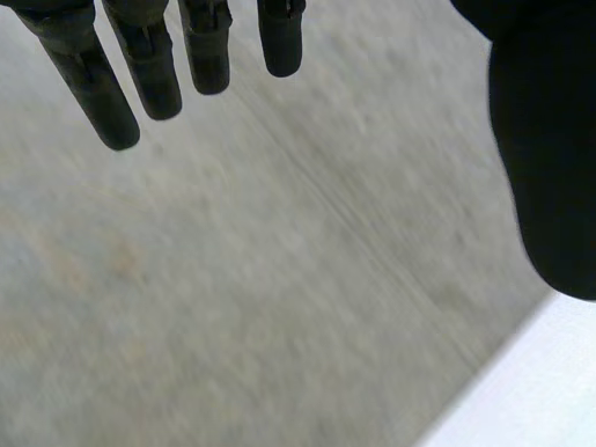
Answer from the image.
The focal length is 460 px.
- Tell me which of pixel (17,325) and pixel (491,177) is more distant from the lens. Reply in plain English.
- Pixel (491,177), I'd say.
- depth of pixel (363,308)
Measure in cm. Reply in plain English.
- Roughly 57.4 cm from the viewpoint.
- Check: pixel (360,303) nearer than 24 cm to camera? Answer yes or no.
- No.
- How much distance lies between pixel (348,268) and pixel (360,303), point to point in cm? Reply in plain English.
- It comes to 4.8 cm.
- Camera distance of pixel (321,17) in cm? Reply in plain English.
- I'd say 63.9 cm.
